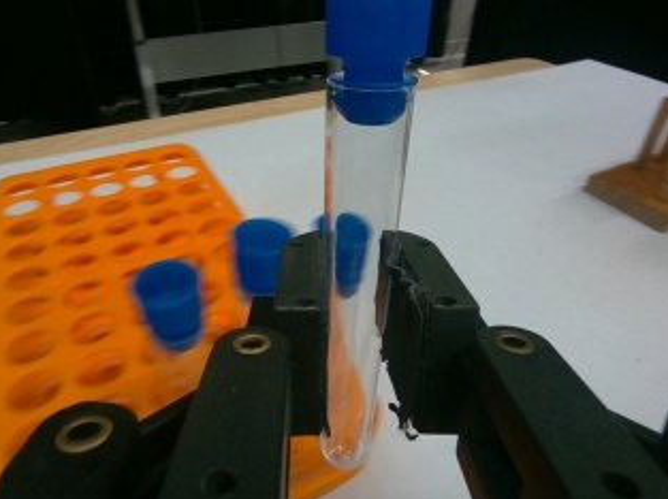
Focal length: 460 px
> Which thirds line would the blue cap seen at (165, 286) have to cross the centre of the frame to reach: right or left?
right
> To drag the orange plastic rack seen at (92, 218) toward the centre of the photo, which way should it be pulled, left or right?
right
